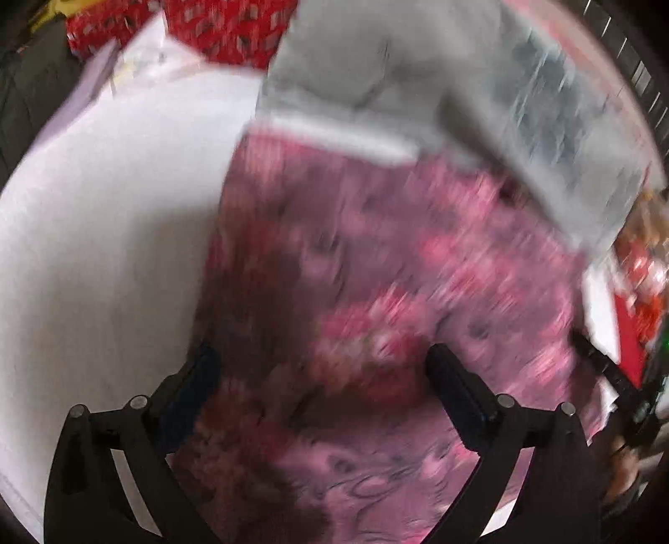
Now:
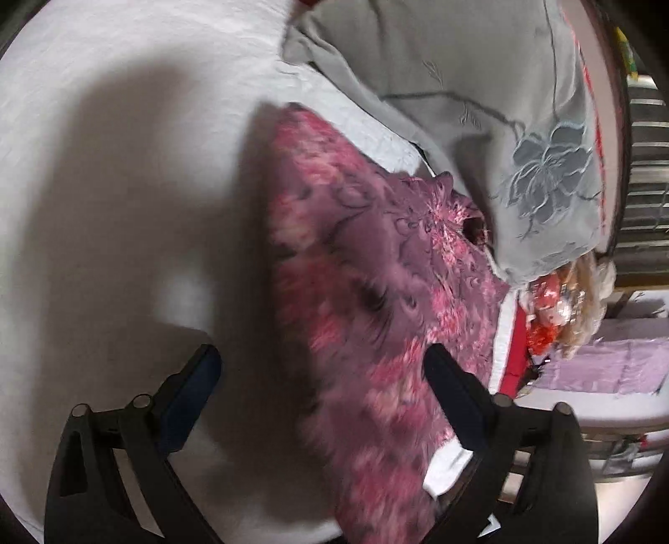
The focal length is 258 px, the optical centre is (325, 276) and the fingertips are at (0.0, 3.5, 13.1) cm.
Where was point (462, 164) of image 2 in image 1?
[457, 134]
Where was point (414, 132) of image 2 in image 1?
[396, 124]
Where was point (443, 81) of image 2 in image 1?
[388, 59]
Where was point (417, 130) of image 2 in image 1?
[398, 121]
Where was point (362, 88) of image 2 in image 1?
[332, 106]
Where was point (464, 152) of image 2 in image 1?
[449, 120]
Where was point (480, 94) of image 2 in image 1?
[411, 52]
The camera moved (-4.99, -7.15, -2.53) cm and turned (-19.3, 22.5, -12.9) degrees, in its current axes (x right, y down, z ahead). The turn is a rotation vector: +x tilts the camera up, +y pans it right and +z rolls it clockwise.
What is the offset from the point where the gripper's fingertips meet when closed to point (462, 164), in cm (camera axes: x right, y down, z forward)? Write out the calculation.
Same point in image 1: (457, 134)
Lens distortion: large, but it has little effect on this depth
Without the rotation = (457, 134) rotated by (19.3, -22.5, 12.9) degrees = (402, 55)
Disparity in y = 55 - 164 = -109 px
Pixels from centre = 55 - 276 = -221 px
Depth = (focal length * move down - pixels from centre * move ahead) / disparity = (258 * (-7.15) - (-221) * (-2.53)) / (-109) = (-1844.7 - 559.13) / (-109) = -2403.83 / (-109) = 22.1 cm
Right of the camera ≈ 14.1 cm
Down from the camera ≈ -11.6 cm
From the fingertips = (right, down, depth) - fingertips = (14.1, -11.6, 22.1) - (0.0, 3.5, 13.1) = (14.1, -15.1, 9.0) cm
If I closed now, would that point be between the fingertips? no
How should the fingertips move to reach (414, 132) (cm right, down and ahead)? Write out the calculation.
Same point in image 1: (396, 124)
Lens distortion: large, but it has little effect on this depth
Without the rotation = (396, 124) rotated by (19.3, -22.5, 12.9) degrees = (349, 4)
Disparity in y = 4 - 132 = -128 px
Pixels from centre = 4 - 276 = -272 px
Depth = (focal length * move down - pixels from centre * move ahead) / disparity = (258 * (-7.15) - (-272) * (-2.53)) / (-128) = (-1844.7 - 688.16) / (-128) = -2532.86 / (-128) = 19.8 cm
Right of the camera ≈ 8.0 cm
Down from the camera ≈ -13.1 cm
From the fingertips = (right, down, depth) - fingertips = (8.0, -13.1, 19.8) - (0.0, 3.5, 13.1) = (8.0, -16.6, 6.7) cm
If I closed now, would that point be between the fingertips? no
